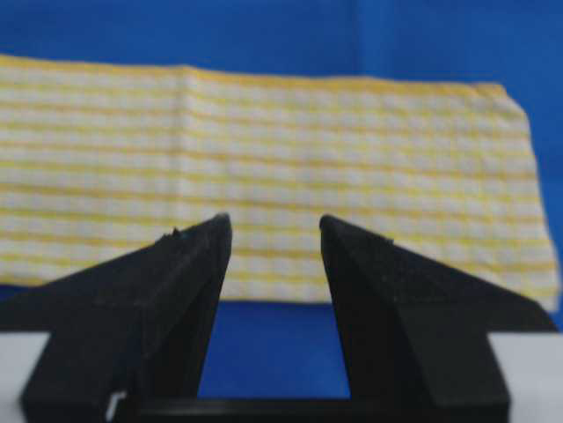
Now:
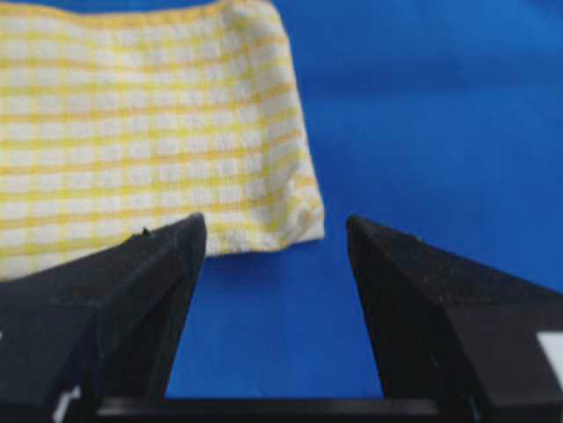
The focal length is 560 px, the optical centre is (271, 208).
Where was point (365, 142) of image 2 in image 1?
[559, 227]
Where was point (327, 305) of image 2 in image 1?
hidden
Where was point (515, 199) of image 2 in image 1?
out of view
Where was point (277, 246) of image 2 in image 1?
hidden
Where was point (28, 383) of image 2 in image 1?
on the gripper
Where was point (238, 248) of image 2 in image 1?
hidden
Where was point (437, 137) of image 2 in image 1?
out of view
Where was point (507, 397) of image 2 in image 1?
on the gripper
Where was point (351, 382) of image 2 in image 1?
out of view
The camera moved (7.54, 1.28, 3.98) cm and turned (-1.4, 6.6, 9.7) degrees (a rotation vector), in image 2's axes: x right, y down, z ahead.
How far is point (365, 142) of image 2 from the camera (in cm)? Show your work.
Same point in image 1: (559, 227)
Lens distortion: small
Without the rotation = (559, 227) rotated by (1.4, -6.6, -9.7) degrees = (480, 172)
Shift in x = 480 − 365 = 115 px
Pixels from centre = 480 − 271 = 209 px
Depth = (focal length × move right − pixels from centre × move ahead) / shift = (560 × 7.54 − 209 × 3.98) / 115 = (4222.4 − 831.82) / 115 = 3390.58 / 115 = 29.5 cm
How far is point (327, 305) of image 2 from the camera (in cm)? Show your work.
Same point in image 1: hidden, so can't triangulate
Depth by eye ≈ 25.8 cm
